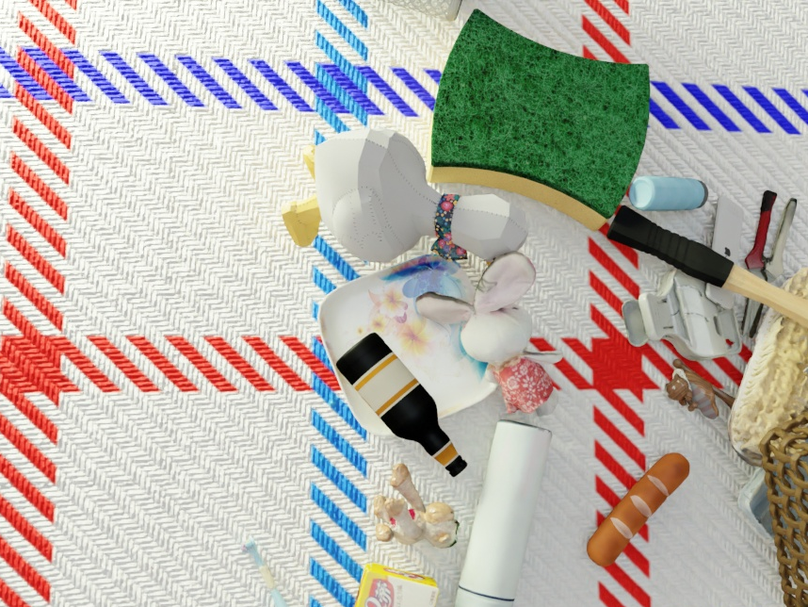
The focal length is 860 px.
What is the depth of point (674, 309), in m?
1.01
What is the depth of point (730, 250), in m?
1.06
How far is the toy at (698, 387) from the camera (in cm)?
104.9
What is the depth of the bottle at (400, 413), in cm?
96.1
